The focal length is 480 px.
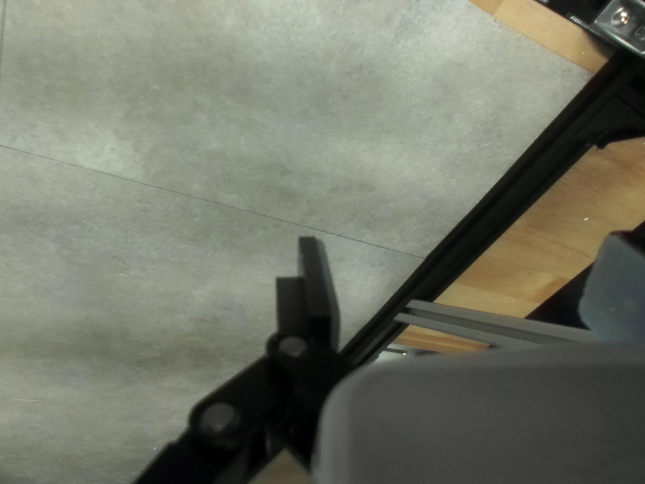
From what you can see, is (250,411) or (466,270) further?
(466,270)

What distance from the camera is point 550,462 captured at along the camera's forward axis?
0.222 ft

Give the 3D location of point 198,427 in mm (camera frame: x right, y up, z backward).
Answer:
(-25, -37, -94)

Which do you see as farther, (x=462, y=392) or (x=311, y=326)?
(x=311, y=326)

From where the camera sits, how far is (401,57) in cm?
26.0

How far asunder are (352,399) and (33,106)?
24.3cm

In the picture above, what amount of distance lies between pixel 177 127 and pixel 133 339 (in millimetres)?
209

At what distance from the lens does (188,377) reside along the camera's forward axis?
446 mm

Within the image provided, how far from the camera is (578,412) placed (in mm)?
75

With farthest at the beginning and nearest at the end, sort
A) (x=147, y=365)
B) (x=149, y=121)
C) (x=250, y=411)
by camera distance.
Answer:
(x=147, y=365), (x=149, y=121), (x=250, y=411)

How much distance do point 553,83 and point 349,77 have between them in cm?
12.1

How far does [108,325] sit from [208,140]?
192mm

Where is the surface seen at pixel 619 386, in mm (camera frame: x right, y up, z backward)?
(46, -22, -79)

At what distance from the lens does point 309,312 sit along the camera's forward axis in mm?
114

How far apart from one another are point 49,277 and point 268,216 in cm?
16.2

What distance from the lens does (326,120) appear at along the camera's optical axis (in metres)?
0.28

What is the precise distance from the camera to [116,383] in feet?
1.42

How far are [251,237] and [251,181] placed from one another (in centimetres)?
4.9

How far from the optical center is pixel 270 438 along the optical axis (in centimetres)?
10.4

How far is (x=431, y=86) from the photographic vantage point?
276 mm

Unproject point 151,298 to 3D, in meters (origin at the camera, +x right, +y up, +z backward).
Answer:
(-0.131, -0.044, -0.361)

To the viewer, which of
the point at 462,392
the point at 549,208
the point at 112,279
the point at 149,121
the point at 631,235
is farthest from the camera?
the point at 549,208

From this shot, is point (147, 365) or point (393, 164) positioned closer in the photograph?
point (393, 164)
